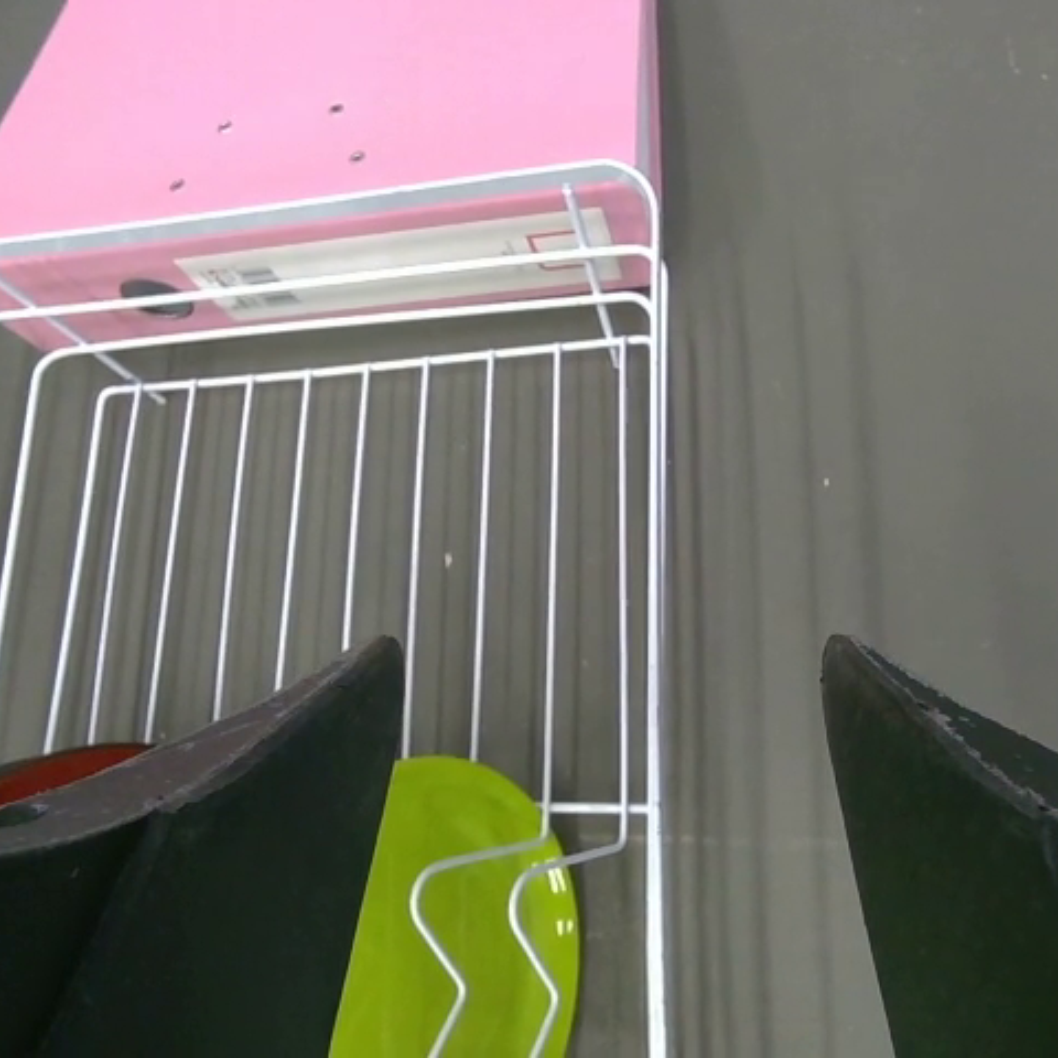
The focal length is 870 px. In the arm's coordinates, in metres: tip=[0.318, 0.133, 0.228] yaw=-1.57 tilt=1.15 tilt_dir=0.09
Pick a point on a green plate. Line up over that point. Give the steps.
Green plate: pixel (452, 805)
Spot straight below the gripper: (717, 723)
Error right in the image ≈ -0.086 m
Error up in the image ≈ -0.031 m
Image right, in the arm's axes = (cos(yaw), sin(yaw)) = (cos(-1.57), sin(-1.57)) = (0.001, -1.000)
Image up, in the arm's axes = (-sin(yaw), cos(yaw)) = (1.000, 0.001)
Move = error right × image right + error up × image up = -0.086 × (0.001, -1.000) + (-0.031) × (1.000, 0.001) = (-0.031, 0.086) m
Goal = tip + move = (0.318, 0.133) + (-0.031, 0.086) = (0.287, 0.219) m
Distance to move = √((-0.031)² + 0.086²) = 0.091 m
Lined up before moving (within 0.02 m)? 0.091 ≥ 0.02, so no
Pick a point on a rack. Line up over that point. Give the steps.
Rack: pixel (287, 494)
Spot straight below the gripper: (717, 723)
Error right in the image ≈ -0.198 m
Error up in the image ≈ 0.105 m
Image right, in the arm's axes = (cos(yaw), sin(yaw)) = (cos(-1.57), sin(-1.57)) = (0.001, -1.000)
Image up, in the arm's axes = (-sin(yaw), cos(yaw)) = (1.000, 0.001)
Move = error right × image right + error up × image up = -0.198 × (0.001, -1.000) + 0.105 × (1.000, 0.001) = (0.105, 0.198) m
Goal = tip + move = (0.318, 0.133) + (0.105, 0.198) = (0.423, 0.331) m
Distance to move = √(0.105² + 0.198²) = 0.224 m
Lined up before moving (within 0.02 m)? 0.224 ≥ 0.02, so no
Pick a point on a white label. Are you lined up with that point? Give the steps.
White label: pixel (532, 232)
Spot straight below the gripper: (717, 723)
Error right in the image ≈ -0.065 m
Error up in the image ≈ 0.191 m
Image right, in the arm's axes = (cos(yaw), sin(yaw)) = (cos(-1.57), sin(-1.57)) = (0.001, -1.000)
Image up, in the arm's axes = (-sin(yaw), cos(yaw)) = (1.000, 0.001)
Move = error right × image right + error up × image up = -0.065 × (0.001, -1.000) + 0.191 × (1.000, 0.001) = (0.191, 0.065) m
Goal = tip + move = (0.318, 0.133) + (0.191, 0.065) = (0.509, 0.198) m
Distance to move = √(0.191² + 0.065²) = 0.202 m
Lined up (within 0.02 m)? 0.202 ≥ 0.02, so no
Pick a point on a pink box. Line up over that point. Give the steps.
Pink box: pixel (184, 109)
Spot straight below the gripper: (717, 723)
Error right in the image ≈ -0.229 m
Error up in the image ≈ 0.270 m
Image right, in the arm's axes = (cos(yaw), sin(yaw)) = (cos(-1.57), sin(-1.57)) = (0.001, -1.000)
Image up, in the arm's axes = (-sin(yaw), cos(yaw)) = (1.000, 0.001)
Move = error right × image right + error up × image up = -0.229 × (0.001, -1.000) + 0.270 × (1.000, 0.001) = (0.270, 0.229) m
Goal = tip + move = (0.318, 0.133) + (0.270, 0.229) = (0.588, 0.362) m
Distance to move = √(0.270² + 0.229²) = 0.354 m
Lined up before moving (within 0.02 m)? 0.354 ≥ 0.02, so no
